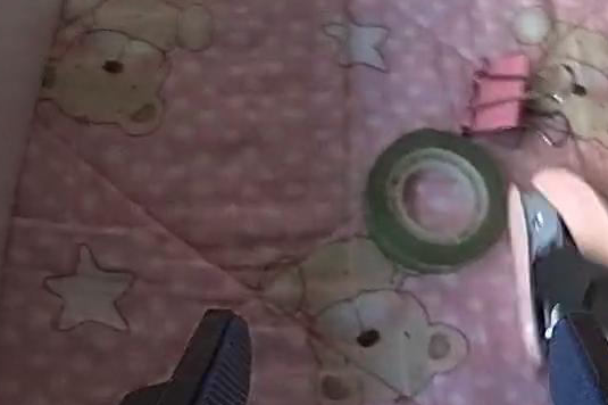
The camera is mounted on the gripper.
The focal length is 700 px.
Which side of the frame, left or right, is free of the green tape roll?
Left.
Which side of centre, left or right, is the only one the green tape roll is present in?
Right.
